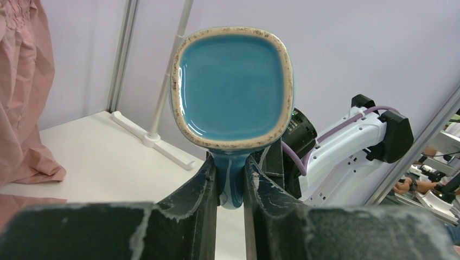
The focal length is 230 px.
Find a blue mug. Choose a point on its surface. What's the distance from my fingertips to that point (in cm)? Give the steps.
Where the fingertips would meet: pixel (230, 160), depth ≈ 14.9 cm
Blue mug: pixel (232, 78), depth ≈ 9.8 cm
Forward = object depth − fingertip depth = 9.8 − 14.9 = -5.1 cm
Right of the fingertips ≈ 0.1 cm
Down from the fingertips ≈ -4.0 cm
Total distance = √(forward² + right² + down²) = √((-5.1)² + 0.1² + (-4.0)²) = 6.5 cm
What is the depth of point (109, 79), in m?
0.85
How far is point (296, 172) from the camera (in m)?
0.34
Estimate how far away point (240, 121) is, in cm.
9.9
